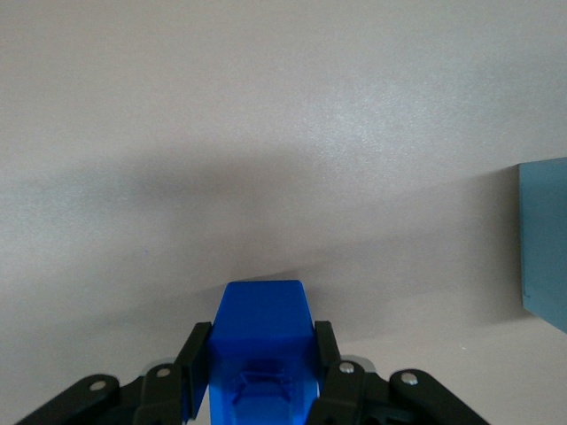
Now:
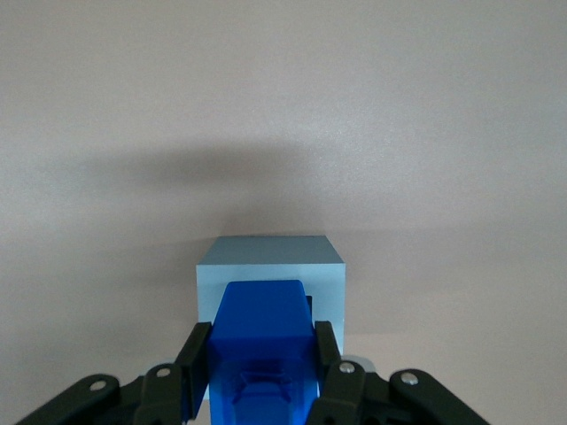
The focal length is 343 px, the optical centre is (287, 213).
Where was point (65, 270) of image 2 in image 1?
[307, 239]
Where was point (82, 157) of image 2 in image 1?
[328, 71]
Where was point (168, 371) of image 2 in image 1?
on the gripper
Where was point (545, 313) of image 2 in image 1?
out of view
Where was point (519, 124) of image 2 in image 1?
out of view
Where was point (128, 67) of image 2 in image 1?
out of view
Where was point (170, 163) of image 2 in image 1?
[452, 65]
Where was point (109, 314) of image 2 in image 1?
[369, 295]
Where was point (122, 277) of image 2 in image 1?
[387, 240]
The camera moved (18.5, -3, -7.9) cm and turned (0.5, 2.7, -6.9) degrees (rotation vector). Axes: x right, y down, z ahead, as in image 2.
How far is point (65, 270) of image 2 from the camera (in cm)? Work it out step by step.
Match in image 1: (307, 239)
Lens distortion: small
With the camera's turn undone = (307, 239) rotated by (-0.5, -2.7, 6.9) degrees = (287, 243)
Disparity in x = 287 - 65 = 222 px
Pixels from centre = 287 - 287 = 0 px
Depth = (focal length · move right - pixels from centre · move ahead) / disparity = (343 · 18.5 - 0 · (-7.9)) / 222 = (6345.5 - 0) / 222 = 6345.5 / 222 = 28.6 cm
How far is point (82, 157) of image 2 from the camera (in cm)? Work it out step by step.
Match in image 1: (328, 71)
Lens distortion: small
With the camera's turn undone = (328, 71) rotated by (-0.5, -2.7, 6.9) degrees = (328, 80)
Disparity in x = 328 - 82 = 246 px
Pixels from centre = 328 - 287 = 41 px
Depth = (focal length · move right - pixels from centre · move ahead) / disparity = (343 · 18.5 - 41 · (-7.9)) / 246 = (6345.5 - (-323.9)) / 246 = 6669.4 / 246 = 27.1 cm
